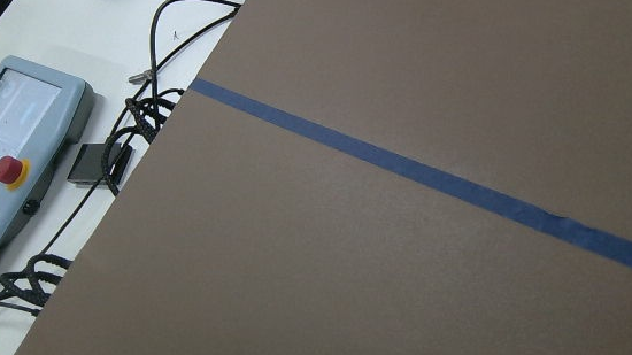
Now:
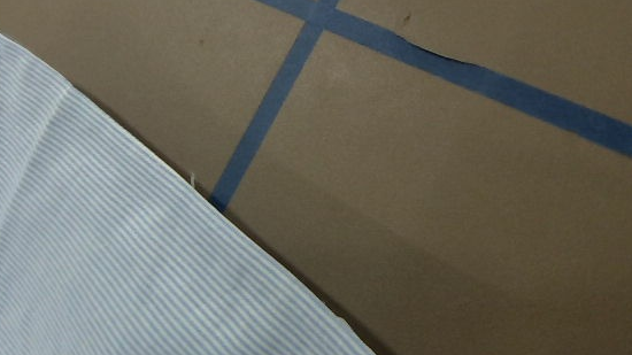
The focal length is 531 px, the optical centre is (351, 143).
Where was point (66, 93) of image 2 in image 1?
out of view
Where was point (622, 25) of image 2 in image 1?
out of view
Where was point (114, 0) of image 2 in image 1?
[537, 306]
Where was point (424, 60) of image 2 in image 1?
out of view
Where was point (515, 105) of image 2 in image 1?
out of view
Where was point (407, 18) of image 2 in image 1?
out of view
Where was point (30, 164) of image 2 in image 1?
out of view
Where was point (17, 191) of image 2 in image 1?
out of view
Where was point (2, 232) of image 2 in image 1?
out of view
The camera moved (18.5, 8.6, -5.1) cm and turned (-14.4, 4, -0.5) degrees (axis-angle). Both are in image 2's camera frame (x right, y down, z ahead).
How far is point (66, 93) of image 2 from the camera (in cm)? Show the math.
In image 1: out of view, so can't triangulate
Depth by eye ≈ 27.6 cm
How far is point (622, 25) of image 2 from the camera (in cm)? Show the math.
In image 1: out of view, so can't triangulate
Depth by eye ≈ 17.9 cm
